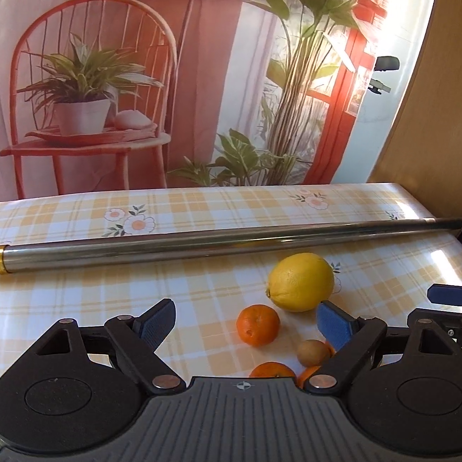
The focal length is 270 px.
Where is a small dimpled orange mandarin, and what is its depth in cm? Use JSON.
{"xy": [258, 325], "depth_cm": 20.0}
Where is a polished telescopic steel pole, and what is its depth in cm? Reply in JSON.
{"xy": [214, 242], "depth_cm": 26.6}
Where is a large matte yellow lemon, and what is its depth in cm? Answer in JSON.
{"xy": [301, 281], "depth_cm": 22.0}
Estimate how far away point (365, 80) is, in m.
0.569
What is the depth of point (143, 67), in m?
0.444
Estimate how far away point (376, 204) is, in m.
0.450
